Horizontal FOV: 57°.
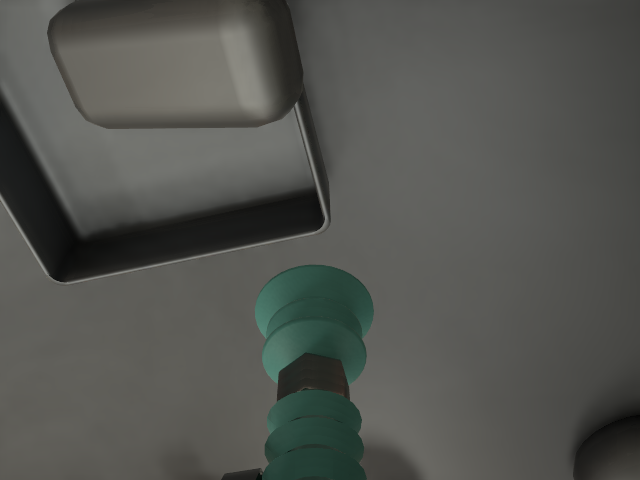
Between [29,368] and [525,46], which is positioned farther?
[29,368]

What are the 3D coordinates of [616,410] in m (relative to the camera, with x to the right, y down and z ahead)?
(0.255, 0.146, 0.506)

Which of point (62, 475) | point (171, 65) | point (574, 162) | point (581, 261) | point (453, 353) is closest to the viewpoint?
point (171, 65)

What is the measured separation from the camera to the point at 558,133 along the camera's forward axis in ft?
1.204

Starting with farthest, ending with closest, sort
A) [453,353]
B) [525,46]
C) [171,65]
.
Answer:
[453,353]
[525,46]
[171,65]

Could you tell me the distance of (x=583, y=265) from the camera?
422mm

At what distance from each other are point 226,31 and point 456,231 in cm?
22.5

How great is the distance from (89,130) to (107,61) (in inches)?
3.73

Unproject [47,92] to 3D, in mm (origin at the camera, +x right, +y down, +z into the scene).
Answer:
(-160, -87, 347)

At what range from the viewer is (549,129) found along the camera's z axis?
1.199 ft

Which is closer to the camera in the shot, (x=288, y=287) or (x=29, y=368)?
(x=288, y=287)

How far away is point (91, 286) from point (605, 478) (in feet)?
1.451

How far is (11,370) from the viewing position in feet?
1.557

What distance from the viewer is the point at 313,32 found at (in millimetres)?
333

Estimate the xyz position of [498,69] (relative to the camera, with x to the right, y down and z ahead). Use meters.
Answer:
(0.104, -0.100, 0.345)

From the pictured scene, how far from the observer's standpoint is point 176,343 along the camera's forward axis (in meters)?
0.460

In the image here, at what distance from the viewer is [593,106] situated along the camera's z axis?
35.8cm

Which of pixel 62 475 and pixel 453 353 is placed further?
pixel 62 475

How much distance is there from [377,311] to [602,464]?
0.243 m

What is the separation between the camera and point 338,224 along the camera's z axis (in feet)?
1.318

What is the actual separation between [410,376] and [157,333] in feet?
0.673

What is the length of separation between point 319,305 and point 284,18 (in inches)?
7.08

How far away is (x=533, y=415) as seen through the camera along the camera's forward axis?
20.03 inches
